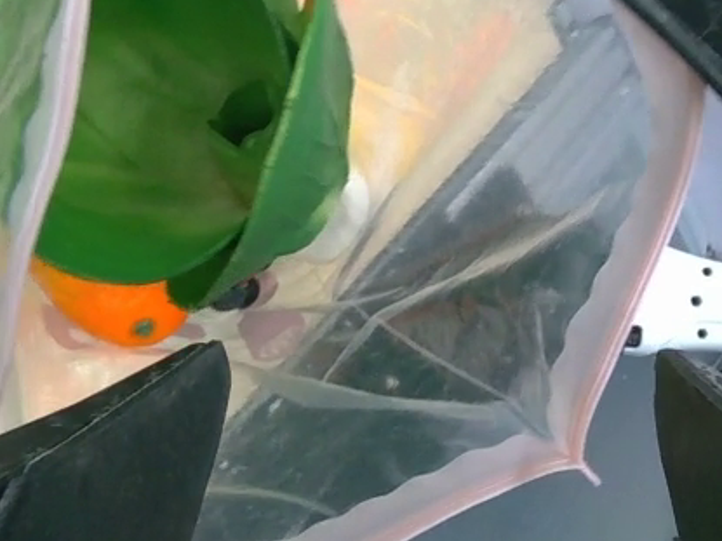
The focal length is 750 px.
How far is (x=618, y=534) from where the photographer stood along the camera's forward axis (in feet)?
2.121

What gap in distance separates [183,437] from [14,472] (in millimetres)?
42

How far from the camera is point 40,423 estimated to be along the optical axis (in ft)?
0.352

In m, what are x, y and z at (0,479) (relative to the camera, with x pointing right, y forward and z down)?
(-0.038, 0.087, 0.022)

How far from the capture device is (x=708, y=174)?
68.4 centimetres

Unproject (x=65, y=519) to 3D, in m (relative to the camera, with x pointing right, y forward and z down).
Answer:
(-0.034, 0.095, 0.029)

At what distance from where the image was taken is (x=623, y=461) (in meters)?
0.647

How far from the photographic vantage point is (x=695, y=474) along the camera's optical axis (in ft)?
0.370

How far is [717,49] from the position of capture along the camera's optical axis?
0.137 m

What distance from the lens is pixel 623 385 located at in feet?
2.119

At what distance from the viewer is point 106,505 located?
4.12 inches

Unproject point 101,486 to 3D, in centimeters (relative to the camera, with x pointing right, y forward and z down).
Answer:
(-3.2, 10.3, 2.7)

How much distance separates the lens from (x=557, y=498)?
59.7 centimetres
